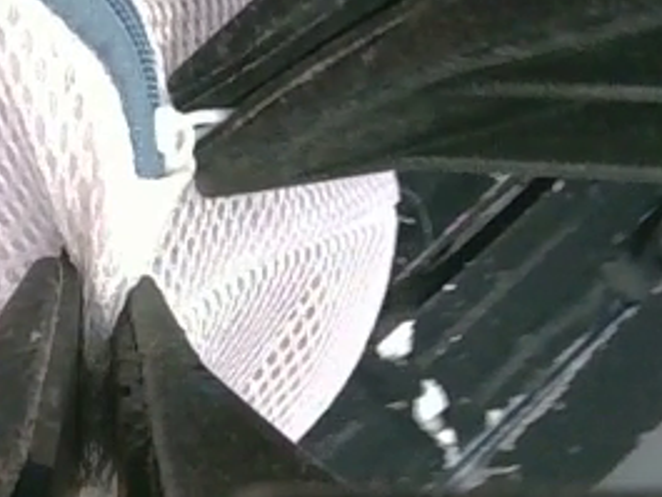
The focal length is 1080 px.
Can you tell how far the spot at <198, 280> is from the camera? Reply in plain English.
=> I'd estimate 149 mm.
the spot at <640, 11> further from lens than the spot at <66, 48>
Reply YES or NO.
=> NO.
The spot at <340, 61> or the spot at <413, 353>: which one is farther away from the camera? Reply in plain English.
=> The spot at <413, 353> sits farther back.
Where along the depth axis is the spot at <141, 51>, counting from the camera? Reply in plain English.
=> It's about 132 mm away.
What's the depth to the spot at <163, 231>? Reply in plain English.
=> Looks like 137 mm.
Report the point-to-point distance between the spot at <163, 231> and the spot at <66, 48>. Reply in plain English.
=> Estimated: 26 mm.
